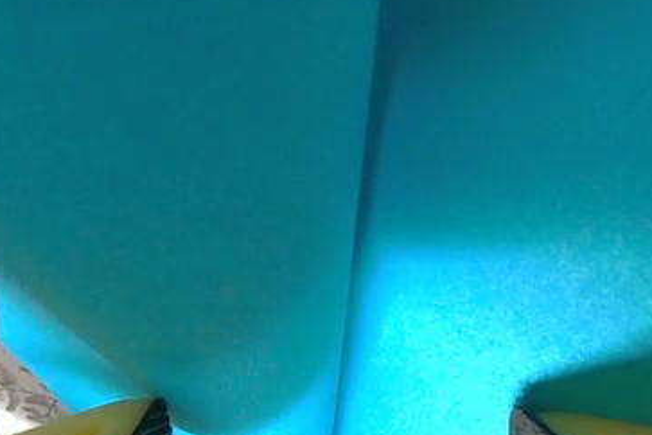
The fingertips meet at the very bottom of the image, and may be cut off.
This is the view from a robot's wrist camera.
Ignoring left-right and up-down, how far ahead of the fingers along the gripper's axis is the teal paper sheet at (282, 218)? 7 mm
How much left-right adjustment before the fingers are lined up with the teal paper sheet at (282, 218)? 10 mm to the left
